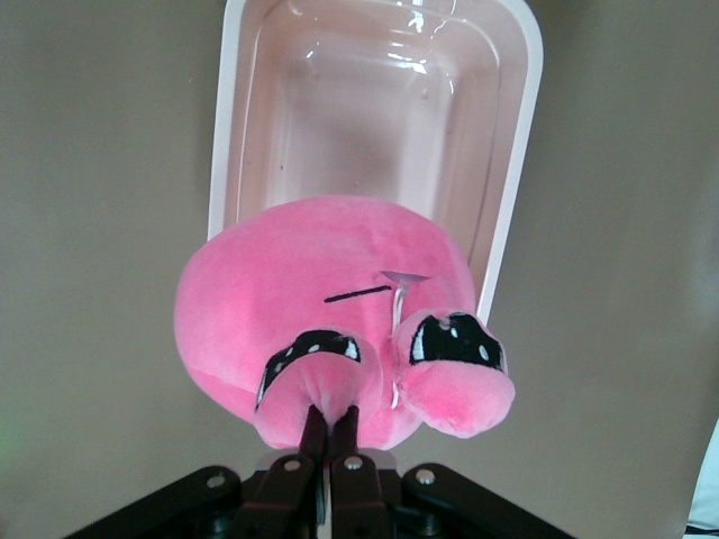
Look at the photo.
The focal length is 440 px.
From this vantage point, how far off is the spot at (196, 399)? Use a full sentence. The spot at (196, 399) has a depth from the camera of 52.7 centimetres.
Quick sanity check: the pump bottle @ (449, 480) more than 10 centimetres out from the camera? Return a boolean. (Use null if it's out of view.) null
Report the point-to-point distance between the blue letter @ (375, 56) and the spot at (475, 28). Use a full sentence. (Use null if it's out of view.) null
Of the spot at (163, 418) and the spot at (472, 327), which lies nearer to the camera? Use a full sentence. From the camera's viewpoint, the closer of the spot at (163, 418) and the spot at (472, 327) is the spot at (472, 327).
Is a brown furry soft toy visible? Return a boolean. false
